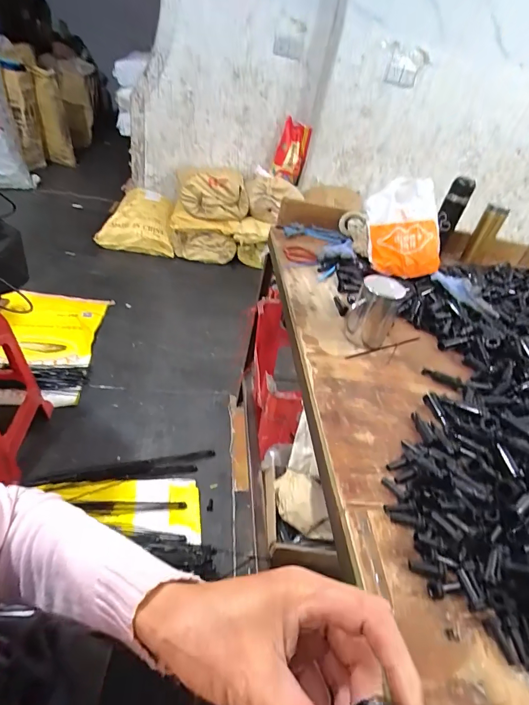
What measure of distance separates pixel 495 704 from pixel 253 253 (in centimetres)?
217.1

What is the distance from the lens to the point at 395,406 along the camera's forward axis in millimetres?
628

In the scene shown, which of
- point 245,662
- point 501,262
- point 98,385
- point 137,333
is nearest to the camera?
point 245,662

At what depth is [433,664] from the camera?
1.170 feet

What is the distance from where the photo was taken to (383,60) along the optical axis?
2163 millimetres

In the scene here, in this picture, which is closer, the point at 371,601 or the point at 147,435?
the point at 371,601

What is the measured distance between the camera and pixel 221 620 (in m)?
0.206

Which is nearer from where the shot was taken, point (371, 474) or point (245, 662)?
point (245, 662)

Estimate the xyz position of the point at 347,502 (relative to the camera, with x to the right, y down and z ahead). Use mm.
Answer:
(103, 185, 473)

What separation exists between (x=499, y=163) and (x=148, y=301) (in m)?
2.215

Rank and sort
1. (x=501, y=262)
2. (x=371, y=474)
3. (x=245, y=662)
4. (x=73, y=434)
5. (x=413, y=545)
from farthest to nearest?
(x=73, y=434) → (x=501, y=262) → (x=371, y=474) → (x=413, y=545) → (x=245, y=662)

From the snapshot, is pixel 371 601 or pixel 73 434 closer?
pixel 371 601

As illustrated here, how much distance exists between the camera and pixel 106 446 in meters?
1.302

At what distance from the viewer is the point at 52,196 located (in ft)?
8.109

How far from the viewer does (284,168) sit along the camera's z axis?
2461 mm

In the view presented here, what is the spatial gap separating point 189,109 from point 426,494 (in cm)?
243.9

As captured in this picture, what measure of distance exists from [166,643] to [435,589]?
320 millimetres

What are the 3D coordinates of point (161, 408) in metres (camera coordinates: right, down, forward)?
(-0.386, 0.211, 1.443)

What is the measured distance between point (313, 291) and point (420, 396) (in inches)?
13.96

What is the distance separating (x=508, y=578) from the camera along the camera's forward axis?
16.15 inches

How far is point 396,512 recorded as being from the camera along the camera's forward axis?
469 mm

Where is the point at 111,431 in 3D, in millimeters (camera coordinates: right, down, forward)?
(-535, 274, 1342)

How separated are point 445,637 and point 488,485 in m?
0.187
